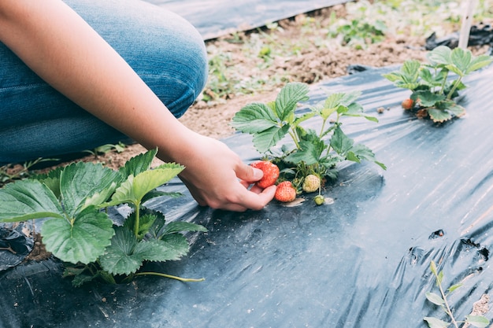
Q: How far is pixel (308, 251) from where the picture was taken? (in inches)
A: approximately 42 inches
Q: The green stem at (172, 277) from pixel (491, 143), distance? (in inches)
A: approximately 24 inches
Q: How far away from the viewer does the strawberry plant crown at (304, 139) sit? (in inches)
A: approximately 47 inches
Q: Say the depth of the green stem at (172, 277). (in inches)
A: approximately 40 inches
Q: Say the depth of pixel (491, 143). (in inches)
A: approximately 50 inches
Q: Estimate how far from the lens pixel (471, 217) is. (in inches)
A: approximately 44 inches
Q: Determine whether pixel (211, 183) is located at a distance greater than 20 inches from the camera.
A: yes
